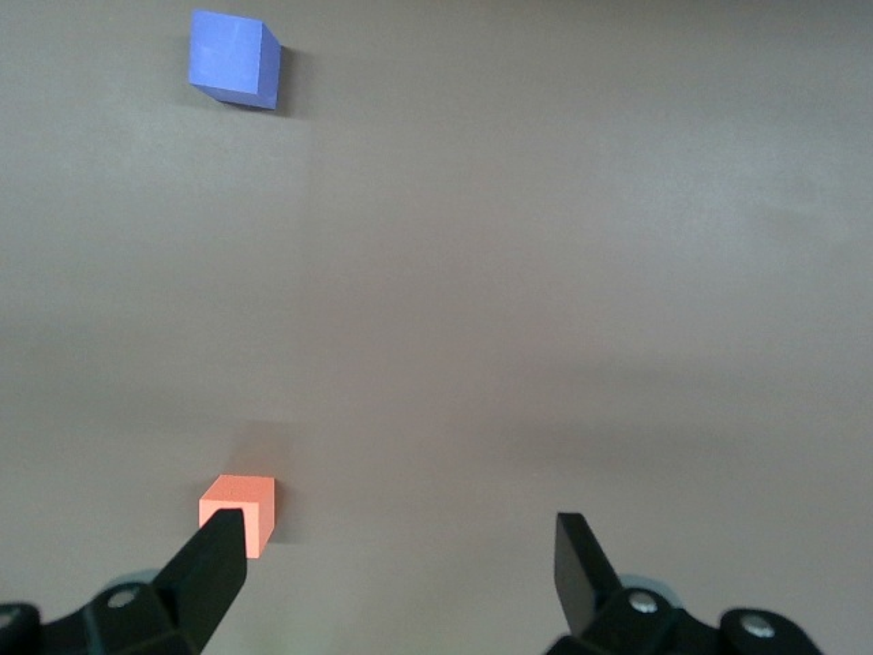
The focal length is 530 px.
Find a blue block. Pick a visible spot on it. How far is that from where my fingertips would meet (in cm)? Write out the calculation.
Where the fingertips would meet: pixel (405, 521), depth ≈ 16.4 cm
Blue block: pixel (235, 51), depth ≈ 45.4 cm
Forward = object depth - fingertip depth = 45.4 - 16.4 = 29.0 cm
Right of the fingertips ≈ -16.7 cm
Down from the fingertips ≈ -30.1 cm
Total distance = √(forward² + right² + down²) = √(29.0² + (-16.7)² + (-30.1)²) = 45.0 cm
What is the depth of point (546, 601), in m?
0.635
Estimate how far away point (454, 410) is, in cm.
58.5
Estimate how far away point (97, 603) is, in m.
0.105
